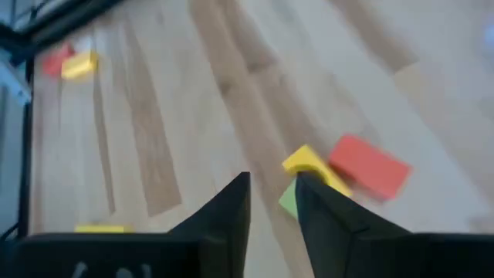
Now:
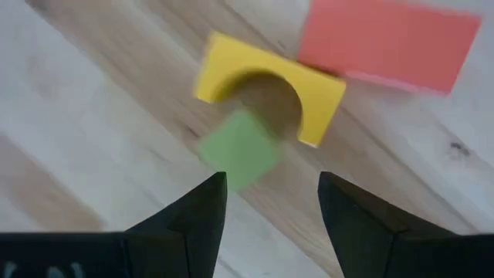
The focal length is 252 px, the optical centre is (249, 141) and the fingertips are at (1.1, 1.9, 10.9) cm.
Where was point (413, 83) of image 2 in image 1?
[378, 187]
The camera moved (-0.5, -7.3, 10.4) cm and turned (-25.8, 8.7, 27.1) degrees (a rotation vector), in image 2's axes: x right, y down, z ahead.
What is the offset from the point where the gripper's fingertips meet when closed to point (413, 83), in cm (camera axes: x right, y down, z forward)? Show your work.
In image 1: (378, 187)
Lens distortion: small
Without the rotation = (378, 187) rotated by (25.8, -8.7, -27.1) degrees = (320, 19)
Parallax in x = 320 - 413 = -93 px
Pixels from centre = 320 - 249 = 71 px
Depth = (focal length · move right - pixels from centre · move ahead) / parallax = (252 · (-0.5) - 71 · 10.4) / (-93) = (-126 - 738.4) / (-93) = -864.4 / (-93) = 9.3 cm
Right of the camera = (x - centre x) · depth / focal length = (413 - 249) · 9.3 / 252 = 6.1 cm
Down from the camera = (y - centre y) · depth / focal length = (83 - 141) · 9.3 / 252 = -2.1 cm
Offset = (right, down, depth) - fingertips = (6.1, -2.1, 9.3) - (1.1, 1.9, 10.9) = (5.0, -4.0, -1.6) cm
Between the fingers? no
